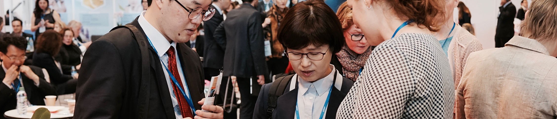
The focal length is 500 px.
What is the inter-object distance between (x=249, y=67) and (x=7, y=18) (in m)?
5.72

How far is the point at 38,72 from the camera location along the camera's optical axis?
15.7ft

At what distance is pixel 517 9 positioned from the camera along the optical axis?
9.52 m

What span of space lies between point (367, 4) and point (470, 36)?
4.17 feet

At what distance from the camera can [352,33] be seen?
7.89 ft

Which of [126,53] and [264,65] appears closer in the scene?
[126,53]

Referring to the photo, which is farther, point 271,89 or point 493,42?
point 493,42

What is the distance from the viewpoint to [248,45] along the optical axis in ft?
17.5

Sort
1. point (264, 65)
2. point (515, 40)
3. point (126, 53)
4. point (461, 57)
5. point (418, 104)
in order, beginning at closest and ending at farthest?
point (418, 104), point (126, 53), point (515, 40), point (461, 57), point (264, 65)

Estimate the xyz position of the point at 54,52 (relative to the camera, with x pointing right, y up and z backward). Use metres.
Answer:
(-2.50, 0.08, -5.66)

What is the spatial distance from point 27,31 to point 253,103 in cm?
550

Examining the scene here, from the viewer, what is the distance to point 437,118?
129 cm

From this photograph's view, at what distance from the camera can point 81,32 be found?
8.90m

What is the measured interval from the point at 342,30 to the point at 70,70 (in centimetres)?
541

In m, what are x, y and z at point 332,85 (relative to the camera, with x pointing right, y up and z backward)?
(0.21, -0.10, -1.93)

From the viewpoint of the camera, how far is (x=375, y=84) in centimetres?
124

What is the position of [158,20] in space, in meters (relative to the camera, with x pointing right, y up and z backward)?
(-0.39, 0.13, -1.64)

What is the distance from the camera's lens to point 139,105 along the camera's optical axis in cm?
152

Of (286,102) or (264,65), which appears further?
(264,65)

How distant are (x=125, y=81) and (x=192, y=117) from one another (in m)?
0.31

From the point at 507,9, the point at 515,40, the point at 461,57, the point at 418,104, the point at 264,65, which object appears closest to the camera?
the point at 418,104

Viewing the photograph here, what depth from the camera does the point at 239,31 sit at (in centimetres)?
533

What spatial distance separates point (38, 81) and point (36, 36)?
434 centimetres
